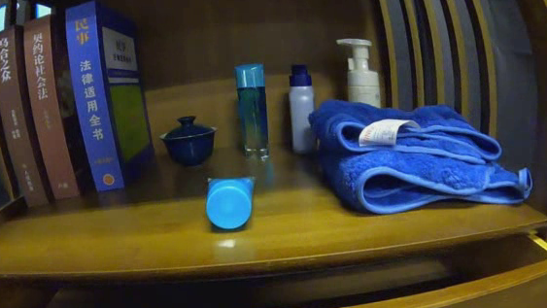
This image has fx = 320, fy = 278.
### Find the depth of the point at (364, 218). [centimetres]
Approximately 21.2 cm.

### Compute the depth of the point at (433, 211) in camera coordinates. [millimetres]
Looks like 215 mm.

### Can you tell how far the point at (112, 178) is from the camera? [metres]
I'd say 0.339 m.

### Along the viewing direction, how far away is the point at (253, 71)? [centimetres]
The point at (253, 71) sits about 40.1 cm away.

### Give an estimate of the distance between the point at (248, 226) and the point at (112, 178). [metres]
About 0.214 m, straight-line.

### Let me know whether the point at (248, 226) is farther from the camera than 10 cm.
Yes.

